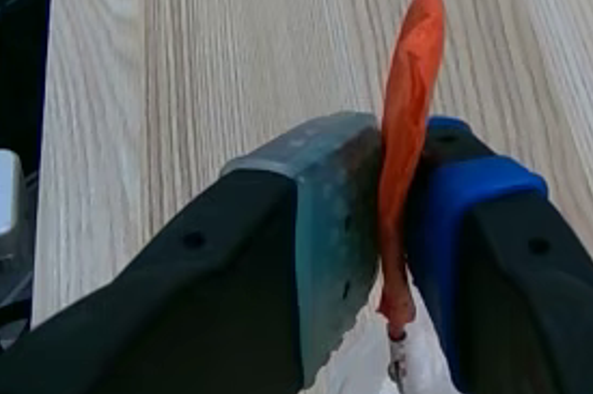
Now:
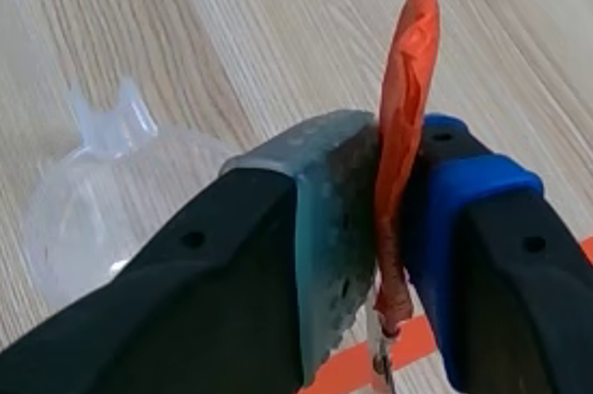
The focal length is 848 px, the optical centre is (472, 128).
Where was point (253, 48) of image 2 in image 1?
out of view
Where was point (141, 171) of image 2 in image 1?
hidden
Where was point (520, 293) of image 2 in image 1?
on the gripper
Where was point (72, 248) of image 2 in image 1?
out of view
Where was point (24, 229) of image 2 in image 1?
hidden
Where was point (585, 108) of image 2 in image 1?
out of view
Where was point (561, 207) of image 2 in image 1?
out of view
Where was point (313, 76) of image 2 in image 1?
out of view
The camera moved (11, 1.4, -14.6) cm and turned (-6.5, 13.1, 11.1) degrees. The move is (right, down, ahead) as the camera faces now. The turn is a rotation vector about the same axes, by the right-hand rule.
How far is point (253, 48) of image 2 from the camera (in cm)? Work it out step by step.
Match in image 1: out of view, so can't triangulate
Depth by eye ≈ 49.5 cm
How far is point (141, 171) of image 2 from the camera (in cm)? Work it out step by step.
Match in image 1: hidden, so can't triangulate
Depth by eye ≈ 37.3 cm
